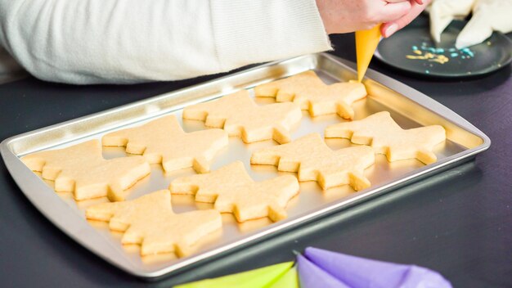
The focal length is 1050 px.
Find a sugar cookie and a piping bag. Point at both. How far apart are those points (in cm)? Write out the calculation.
Sugar cookie: at (157, 222), depth ≈ 78.3 cm
Piping bag: at (366, 48), depth ≈ 96.7 cm
Gap across the image ≈ 22.7 cm
Depth gap = 96.7 − 78.3 = 18.4 cm
Straight-line distance = √(gap across the image² + depth gap²) = √(22.7² + 18.4²) = 29.2 cm
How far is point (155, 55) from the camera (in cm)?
97.1
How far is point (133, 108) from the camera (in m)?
0.95
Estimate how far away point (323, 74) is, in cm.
102.7
